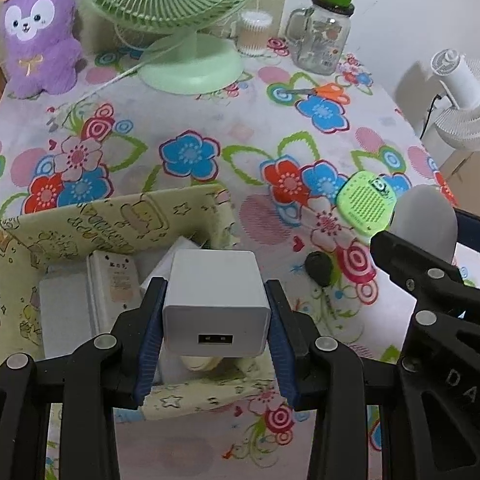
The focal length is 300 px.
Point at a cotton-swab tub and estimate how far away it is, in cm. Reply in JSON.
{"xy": [255, 32], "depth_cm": 44.5}
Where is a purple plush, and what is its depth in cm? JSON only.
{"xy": [39, 30], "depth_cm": 33.0}
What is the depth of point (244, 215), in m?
0.33
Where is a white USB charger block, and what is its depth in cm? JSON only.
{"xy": [215, 301], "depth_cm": 10.1}
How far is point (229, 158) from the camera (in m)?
0.36
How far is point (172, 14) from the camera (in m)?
0.28
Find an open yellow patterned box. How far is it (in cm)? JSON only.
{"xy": [111, 220], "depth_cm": 22.8}
